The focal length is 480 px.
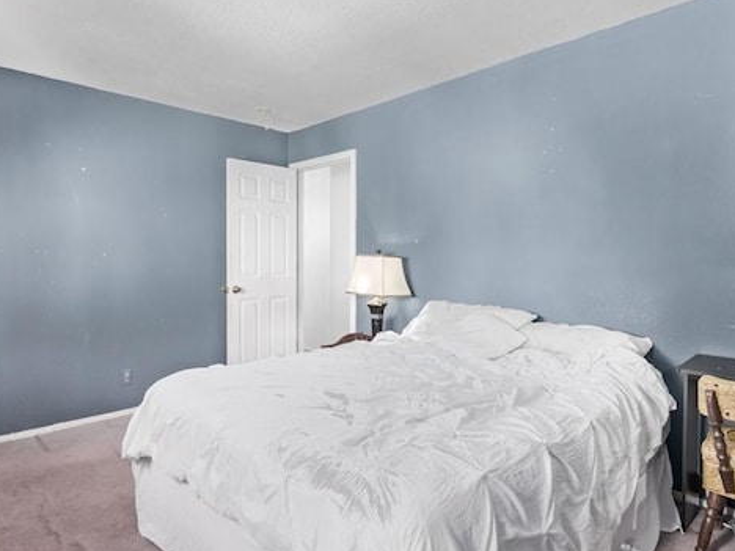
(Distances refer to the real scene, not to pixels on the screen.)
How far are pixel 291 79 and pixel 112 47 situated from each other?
1160mm

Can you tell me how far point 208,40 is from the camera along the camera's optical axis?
8.74ft

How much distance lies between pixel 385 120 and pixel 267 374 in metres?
2.48

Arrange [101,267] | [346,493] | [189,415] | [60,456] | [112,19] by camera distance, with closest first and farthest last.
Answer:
[346,493] < [189,415] < [112,19] < [60,456] < [101,267]

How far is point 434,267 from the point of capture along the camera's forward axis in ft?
11.9

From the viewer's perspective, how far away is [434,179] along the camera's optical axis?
3615 millimetres

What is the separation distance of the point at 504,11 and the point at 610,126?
2.85 ft

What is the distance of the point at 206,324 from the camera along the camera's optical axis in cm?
412

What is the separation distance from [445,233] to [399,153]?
0.77 m

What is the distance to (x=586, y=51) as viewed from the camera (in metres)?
2.88

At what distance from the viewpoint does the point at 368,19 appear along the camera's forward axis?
2.52 metres

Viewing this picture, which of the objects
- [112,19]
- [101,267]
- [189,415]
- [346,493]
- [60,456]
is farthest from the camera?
[101,267]

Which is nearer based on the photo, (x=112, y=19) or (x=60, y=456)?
(x=112, y=19)

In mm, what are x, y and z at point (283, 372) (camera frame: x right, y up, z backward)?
(-406, -461, -2272)

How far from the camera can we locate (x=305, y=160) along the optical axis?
15.0 ft

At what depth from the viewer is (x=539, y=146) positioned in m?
3.08

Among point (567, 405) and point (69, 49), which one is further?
point (69, 49)

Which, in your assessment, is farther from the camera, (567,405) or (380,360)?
(380,360)

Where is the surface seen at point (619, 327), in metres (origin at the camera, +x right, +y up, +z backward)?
(1.36, -0.28, -2.81)

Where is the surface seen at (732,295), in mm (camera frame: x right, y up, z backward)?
(1704, -93, -2475)

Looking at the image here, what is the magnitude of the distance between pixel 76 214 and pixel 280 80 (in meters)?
1.77

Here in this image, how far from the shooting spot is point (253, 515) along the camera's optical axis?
1.44 meters

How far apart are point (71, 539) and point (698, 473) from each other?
294 cm
